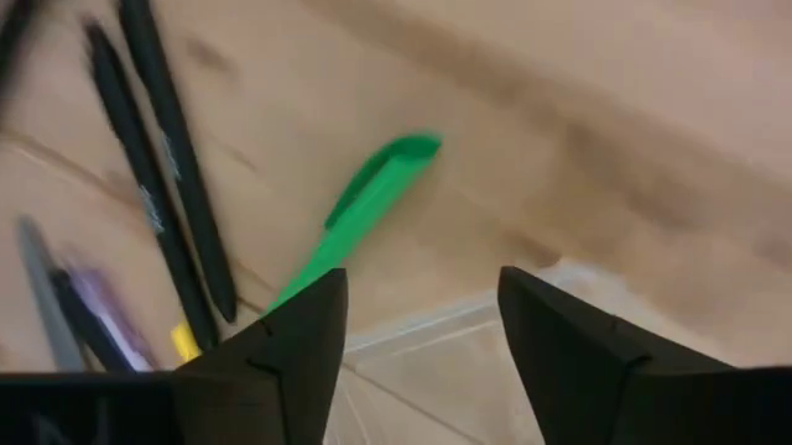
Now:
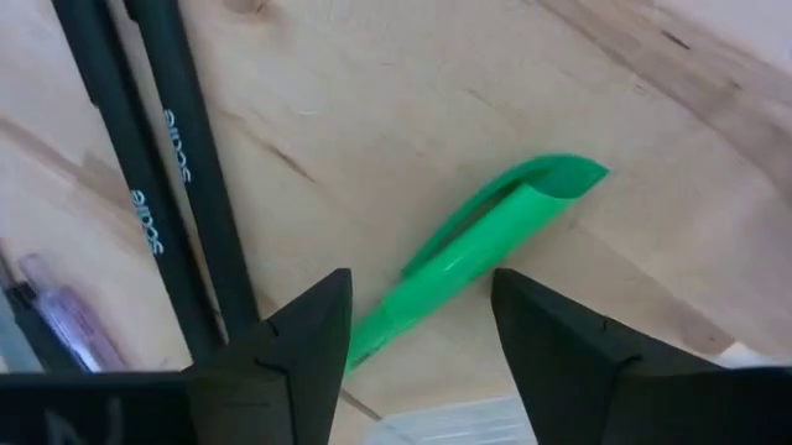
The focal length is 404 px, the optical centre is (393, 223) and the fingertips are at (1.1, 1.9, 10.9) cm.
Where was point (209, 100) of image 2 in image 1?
[188, 120]
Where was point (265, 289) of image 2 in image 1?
[234, 253]
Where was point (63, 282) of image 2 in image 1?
[92, 267]
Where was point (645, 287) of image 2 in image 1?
[492, 222]
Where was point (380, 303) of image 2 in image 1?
[315, 252]
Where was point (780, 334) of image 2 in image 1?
[592, 249]
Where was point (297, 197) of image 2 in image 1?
[251, 178]
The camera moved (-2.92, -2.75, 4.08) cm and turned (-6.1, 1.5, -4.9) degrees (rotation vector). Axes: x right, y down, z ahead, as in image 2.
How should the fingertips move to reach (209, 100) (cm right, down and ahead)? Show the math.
Same point in image 1: (188, 120)
Lens distortion: small
Corrected for the turn = (188, 120) rotated by (6.1, -1.5, 4.9) degrees = (179, 52)
Disparity in y = 52 - 100 = -48 px
Pixels from centre = 52 - 223 = -171 px
Depth = (focal length * move down - pixels from centre * move ahead) / disparity = (404 * (-2.75) - (-171) * 4.08) / (-48) = (-1111 - (-697.68)) / (-48) = -413.32 / (-48) = 8.6 cm
Right of the camera = (x - centre x) * depth / focal length = (209 - 393) * 8.6 / 404 = -3.9 cm
Down from the camera = (y - centre y) * depth / focal length = (100 - 223) * 8.6 / 404 = -2.6 cm
From the fingertips = (right, down, depth) - fingertips = (-3.9, -2.6, 8.6) - (1.1, 1.9, 10.9) = (-5.0, -4.5, -2.3) cm
Between the fingers? no
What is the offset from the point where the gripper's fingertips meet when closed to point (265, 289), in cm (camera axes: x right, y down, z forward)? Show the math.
Same point in image 1: (234, 253)
Lens distortion: small
Corrected for the turn = (234, 253) rotated by (6.1, -1.5, 4.9) degrees = (222, 196)
Disparity in y = 196 - 289 = -93 px
Pixels from centre = 196 - 223 = -27 px
Depth = (focal length * move down - pixels from centre * move ahead) / disparity = (404 * (-2.75) - (-27) * 4.08) / (-93) = (-1111 - (-110.16)) / (-93) = -1000.84 / (-93) = 10.8 cm
Right of the camera = (x - centre x) * depth / focal length = (265 - 393) * 10.8 / 404 = -3.4 cm
Down from the camera = (y - centre y) * depth / focal length = (289 - 223) * 10.8 / 404 = 1.8 cm
From the fingertips = (right, down, depth) - fingertips = (-3.4, 1.8, 10.8) - (1.1, 1.9, 10.9) = (-4.5, -0.1, -0.1) cm
Between the fingers? maybe
